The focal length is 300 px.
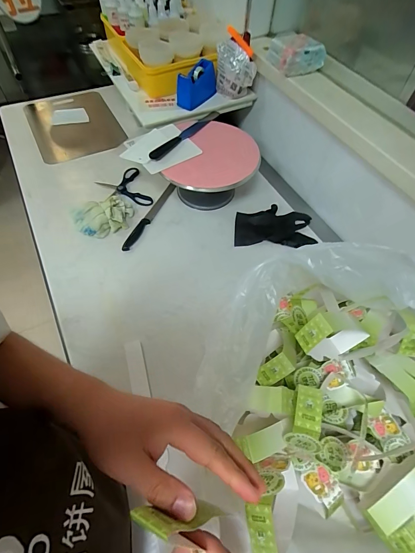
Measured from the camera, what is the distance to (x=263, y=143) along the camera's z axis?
1.048m

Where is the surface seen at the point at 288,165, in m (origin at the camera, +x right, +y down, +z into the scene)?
(0.273, -0.374, 1.022)

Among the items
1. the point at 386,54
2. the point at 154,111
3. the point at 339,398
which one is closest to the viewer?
the point at 339,398

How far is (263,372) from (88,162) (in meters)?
0.838

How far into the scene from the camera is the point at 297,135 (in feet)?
3.050

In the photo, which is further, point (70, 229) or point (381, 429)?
point (70, 229)

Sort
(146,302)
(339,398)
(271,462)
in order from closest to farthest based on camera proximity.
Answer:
1. (271,462)
2. (339,398)
3. (146,302)

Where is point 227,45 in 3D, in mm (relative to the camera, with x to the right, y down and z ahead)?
(58, -679, 888)

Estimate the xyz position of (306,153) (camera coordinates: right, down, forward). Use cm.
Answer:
(30.4, -37.9, 93.3)

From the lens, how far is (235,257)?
2.658ft

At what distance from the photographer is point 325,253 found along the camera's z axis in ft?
1.649

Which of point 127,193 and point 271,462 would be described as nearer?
point 271,462

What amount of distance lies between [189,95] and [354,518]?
1063 millimetres

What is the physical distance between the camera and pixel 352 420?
0.588m

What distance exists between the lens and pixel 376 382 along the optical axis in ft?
1.896

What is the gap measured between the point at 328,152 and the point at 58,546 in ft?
3.187

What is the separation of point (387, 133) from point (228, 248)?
46.2 centimetres

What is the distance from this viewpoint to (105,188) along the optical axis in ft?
3.014

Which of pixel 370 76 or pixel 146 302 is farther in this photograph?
pixel 370 76

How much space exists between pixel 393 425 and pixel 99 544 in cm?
50.3

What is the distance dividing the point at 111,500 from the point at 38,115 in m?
1.310

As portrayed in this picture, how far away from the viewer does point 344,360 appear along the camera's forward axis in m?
0.540

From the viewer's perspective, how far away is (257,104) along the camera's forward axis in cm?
100.4
